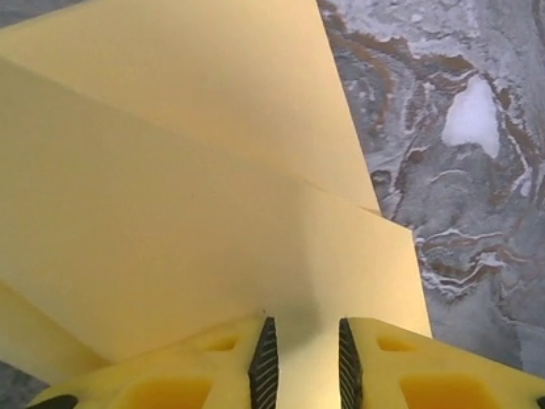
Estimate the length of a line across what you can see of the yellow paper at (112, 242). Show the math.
Physical span ≈ 3.2 cm
Endpoints: (70, 331), (166, 131)
Apparent span = √((166 − 70)² + (331 − 131)²) = 222 px
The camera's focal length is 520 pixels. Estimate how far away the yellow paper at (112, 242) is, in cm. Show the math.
Distance = focal length × physical span / apparent span = 520 × 3.2 / 222 = 7.5 cm
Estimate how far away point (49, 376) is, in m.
0.074
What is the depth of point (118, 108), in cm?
7.5
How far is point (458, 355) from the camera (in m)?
0.073
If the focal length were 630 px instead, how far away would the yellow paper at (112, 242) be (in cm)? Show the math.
Distance = focal length × physical span / apparent span = 630 × 3.2 / 222 = 9.1 cm
